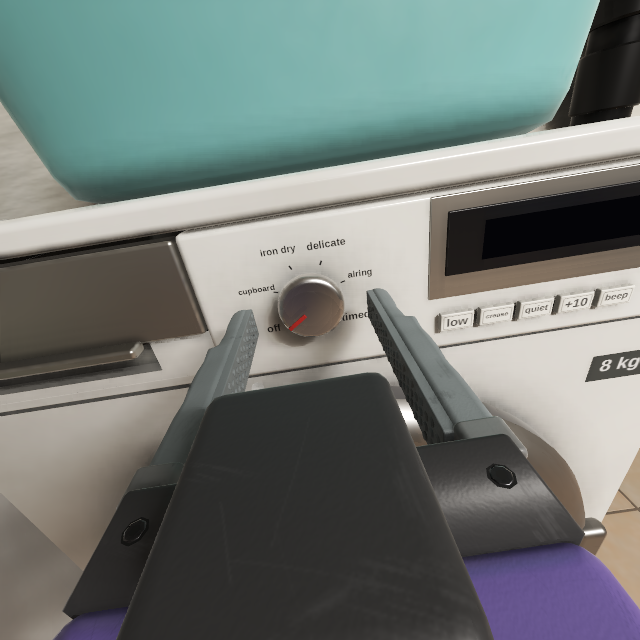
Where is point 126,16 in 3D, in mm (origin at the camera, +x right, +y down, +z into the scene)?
(-124, -195, 189)

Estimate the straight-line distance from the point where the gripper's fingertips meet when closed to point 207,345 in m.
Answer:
0.09

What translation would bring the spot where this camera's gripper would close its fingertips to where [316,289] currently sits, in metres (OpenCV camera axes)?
(0.003, -0.013, -0.002)

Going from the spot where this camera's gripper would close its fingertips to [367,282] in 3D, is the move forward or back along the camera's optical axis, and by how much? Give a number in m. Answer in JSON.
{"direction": "forward", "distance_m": 0.022}

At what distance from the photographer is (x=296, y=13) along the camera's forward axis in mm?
189

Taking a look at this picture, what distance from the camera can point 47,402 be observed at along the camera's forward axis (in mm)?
225

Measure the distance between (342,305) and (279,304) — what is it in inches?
1.44

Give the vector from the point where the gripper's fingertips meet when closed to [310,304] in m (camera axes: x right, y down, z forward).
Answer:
(-0.001, -0.005, 0.002)

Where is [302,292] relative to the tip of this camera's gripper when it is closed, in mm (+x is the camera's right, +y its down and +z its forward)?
(-5, -11, -2)

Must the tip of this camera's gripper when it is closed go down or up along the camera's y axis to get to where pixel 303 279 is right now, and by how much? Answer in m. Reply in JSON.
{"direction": "up", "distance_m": 0.018}

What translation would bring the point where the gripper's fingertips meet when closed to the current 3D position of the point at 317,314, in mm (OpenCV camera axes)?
(3, 1, 5)

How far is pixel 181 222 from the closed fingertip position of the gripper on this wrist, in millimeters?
91

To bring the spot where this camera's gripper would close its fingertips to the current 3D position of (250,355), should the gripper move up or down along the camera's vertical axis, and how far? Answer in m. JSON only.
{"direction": "down", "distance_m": 0.021}

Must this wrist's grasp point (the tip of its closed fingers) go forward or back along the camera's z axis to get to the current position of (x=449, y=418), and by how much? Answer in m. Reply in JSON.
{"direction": "back", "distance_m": 0.090}

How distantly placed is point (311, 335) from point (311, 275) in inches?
1.47

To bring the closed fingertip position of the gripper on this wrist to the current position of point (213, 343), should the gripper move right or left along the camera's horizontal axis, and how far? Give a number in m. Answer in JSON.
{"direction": "left", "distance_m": 0.069}

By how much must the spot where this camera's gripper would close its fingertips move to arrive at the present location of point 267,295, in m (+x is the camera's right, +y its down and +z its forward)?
(-0.029, -0.012, 0.022)

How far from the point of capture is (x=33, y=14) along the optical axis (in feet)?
0.64

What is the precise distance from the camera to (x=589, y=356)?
234mm

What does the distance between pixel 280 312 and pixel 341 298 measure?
0.120 feet
